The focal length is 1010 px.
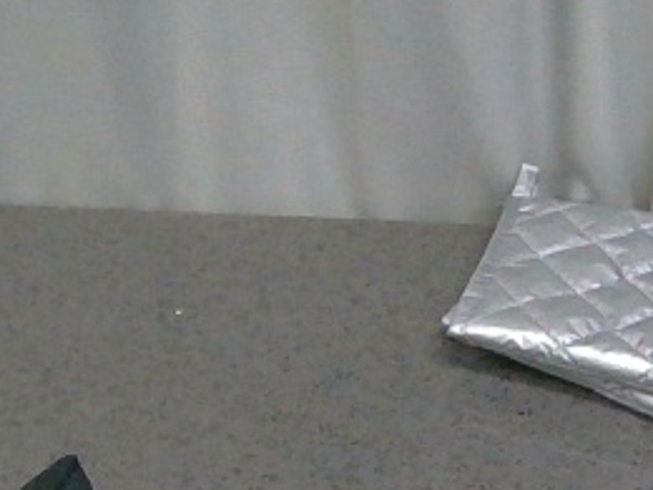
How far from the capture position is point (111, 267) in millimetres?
611

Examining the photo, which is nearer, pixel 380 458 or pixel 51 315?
pixel 380 458

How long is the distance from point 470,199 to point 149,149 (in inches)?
8.15

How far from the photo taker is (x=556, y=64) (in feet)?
1.954

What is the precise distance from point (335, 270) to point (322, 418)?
0.132 meters

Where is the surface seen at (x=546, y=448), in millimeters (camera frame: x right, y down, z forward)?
(105, 98, 469)

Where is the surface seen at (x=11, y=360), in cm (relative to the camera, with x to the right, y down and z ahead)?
(-16.5, 6.2, 53.9)

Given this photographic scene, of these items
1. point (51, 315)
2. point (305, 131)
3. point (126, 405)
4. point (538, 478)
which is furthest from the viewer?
point (305, 131)

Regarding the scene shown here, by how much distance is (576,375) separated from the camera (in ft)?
1.591

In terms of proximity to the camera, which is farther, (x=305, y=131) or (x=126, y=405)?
(x=305, y=131)

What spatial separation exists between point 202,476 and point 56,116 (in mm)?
289

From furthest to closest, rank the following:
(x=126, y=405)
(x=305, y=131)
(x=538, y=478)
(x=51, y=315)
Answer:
(x=305, y=131) → (x=51, y=315) → (x=126, y=405) → (x=538, y=478)

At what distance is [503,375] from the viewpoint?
1.691 feet

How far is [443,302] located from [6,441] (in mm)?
243

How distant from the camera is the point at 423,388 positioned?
0.509 metres

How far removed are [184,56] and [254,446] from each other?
0.257m

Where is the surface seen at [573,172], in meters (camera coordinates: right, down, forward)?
(0.156, -0.045, 0.625)

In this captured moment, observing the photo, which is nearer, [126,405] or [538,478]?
[538,478]

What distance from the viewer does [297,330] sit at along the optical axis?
55.4cm

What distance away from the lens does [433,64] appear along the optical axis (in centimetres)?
59.7

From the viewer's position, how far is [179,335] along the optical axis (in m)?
0.553

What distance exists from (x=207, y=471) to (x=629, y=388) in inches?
8.08

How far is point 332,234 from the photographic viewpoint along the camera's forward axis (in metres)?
0.640
